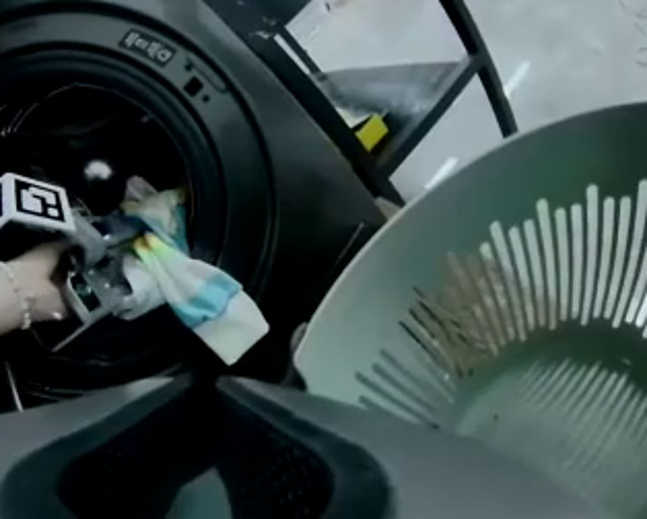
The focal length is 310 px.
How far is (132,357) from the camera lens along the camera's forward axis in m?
0.36

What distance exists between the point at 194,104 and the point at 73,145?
0.53 meters

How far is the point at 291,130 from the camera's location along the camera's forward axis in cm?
37.4

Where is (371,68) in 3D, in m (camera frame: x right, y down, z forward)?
(0.201, -0.638, 0.991)

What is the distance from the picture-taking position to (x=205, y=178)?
0.34m

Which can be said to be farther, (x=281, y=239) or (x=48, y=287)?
(x=281, y=239)

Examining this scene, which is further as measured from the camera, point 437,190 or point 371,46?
point 371,46

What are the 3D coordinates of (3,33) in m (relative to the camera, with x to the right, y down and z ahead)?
(-0.291, -0.222, 0.143)

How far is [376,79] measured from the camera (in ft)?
3.05

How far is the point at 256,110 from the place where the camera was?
33.6cm

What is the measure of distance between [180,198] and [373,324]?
0.29 meters

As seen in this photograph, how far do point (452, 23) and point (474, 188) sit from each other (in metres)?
0.70

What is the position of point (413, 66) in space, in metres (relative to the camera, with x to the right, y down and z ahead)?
(0.292, -0.540, 0.839)

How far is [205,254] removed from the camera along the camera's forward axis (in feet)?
1.23

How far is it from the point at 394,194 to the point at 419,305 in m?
0.51

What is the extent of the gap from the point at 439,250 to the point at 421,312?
0.184 ft

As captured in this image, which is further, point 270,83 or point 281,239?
point 281,239

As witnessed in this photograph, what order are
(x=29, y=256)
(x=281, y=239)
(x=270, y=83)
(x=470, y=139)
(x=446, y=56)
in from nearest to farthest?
(x=29, y=256) < (x=270, y=83) < (x=281, y=239) < (x=470, y=139) < (x=446, y=56)

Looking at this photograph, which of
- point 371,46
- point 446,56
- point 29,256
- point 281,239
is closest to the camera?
point 29,256

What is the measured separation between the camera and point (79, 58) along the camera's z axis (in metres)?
0.20

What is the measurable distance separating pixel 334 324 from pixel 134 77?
30.7 centimetres

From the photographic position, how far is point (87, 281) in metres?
0.24

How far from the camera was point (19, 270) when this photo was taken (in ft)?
0.58
